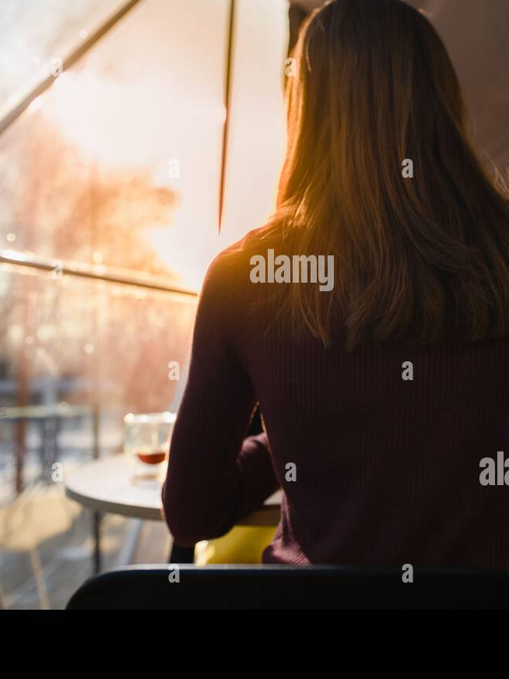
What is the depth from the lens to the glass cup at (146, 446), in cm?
128.1
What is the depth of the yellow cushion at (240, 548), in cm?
147.4
